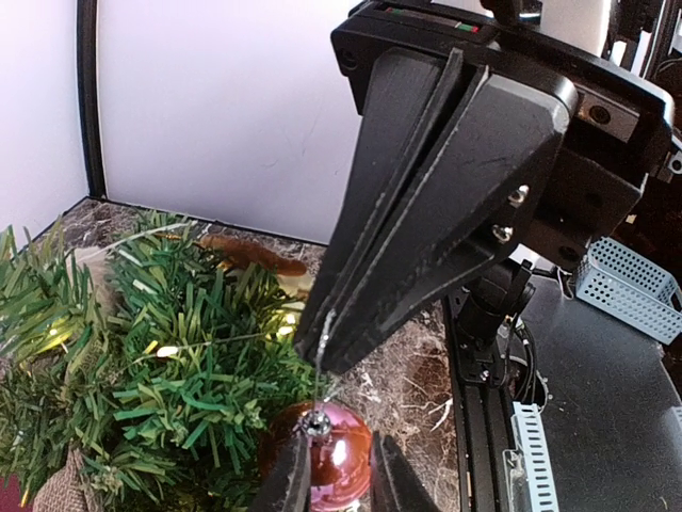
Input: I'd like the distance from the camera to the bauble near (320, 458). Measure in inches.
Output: 4.5 in.
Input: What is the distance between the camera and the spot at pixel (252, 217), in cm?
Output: 69.6 cm.
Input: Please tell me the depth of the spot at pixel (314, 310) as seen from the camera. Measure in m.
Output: 0.082 m.
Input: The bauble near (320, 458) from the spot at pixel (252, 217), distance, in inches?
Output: 24.3 in.
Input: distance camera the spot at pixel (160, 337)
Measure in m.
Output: 0.132 m.
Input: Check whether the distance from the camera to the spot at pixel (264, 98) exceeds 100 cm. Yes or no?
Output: No.
